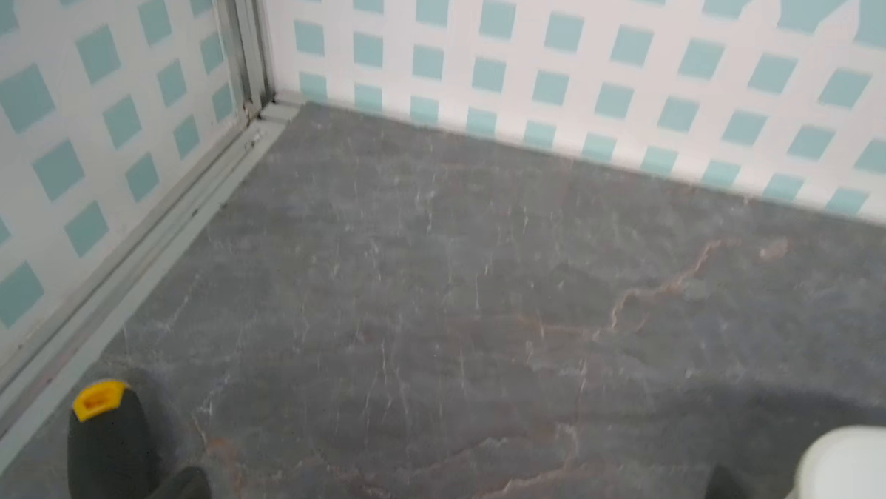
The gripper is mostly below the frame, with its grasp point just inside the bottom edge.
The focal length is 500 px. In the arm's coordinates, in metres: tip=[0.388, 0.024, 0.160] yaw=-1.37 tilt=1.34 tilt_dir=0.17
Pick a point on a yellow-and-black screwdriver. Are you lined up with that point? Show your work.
Yellow-and-black screwdriver: at (106, 461)
Where the gripper would land if lowered straight down: below the image
Offset right in the image ~ -0.132 m
Offset up in the image ~ 0.058 m
Image right, in the arm's axes = (cos(yaw), sin(yaw)) = (cos(-1.37), sin(-1.37)) = (0.199, -0.980)
Image up, in the arm's axes = (-sin(yaw), cos(yaw)) = (0.980, 0.199)
Move = offset right * image right + offset up * image up = -0.132 * (0.199, -0.980) + 0.058 * (0.980, 0.199) = (0.031, 0.141) m
Goal = tip + move = (0.388, 0.024) + (0.031, 0.141) = (0.419, 0.165) m
Length of the move = sqrt(0.031**2 + 0.141**2) = 0.144 m
Lined up (within 0.02 m)? 0.144 >= 0.02, so no
